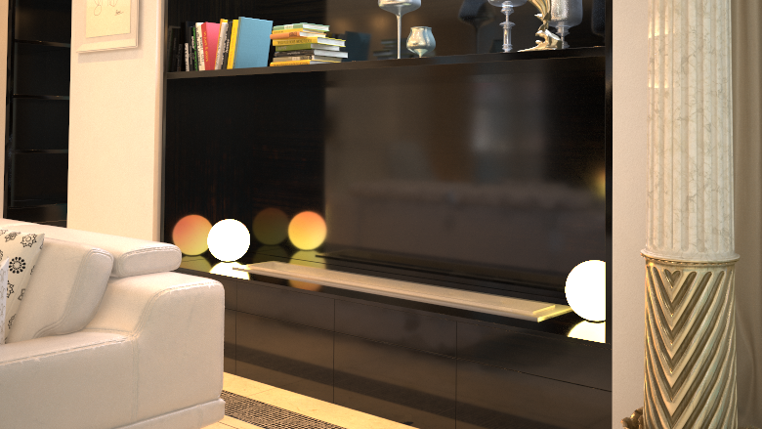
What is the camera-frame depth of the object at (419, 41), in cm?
365.6
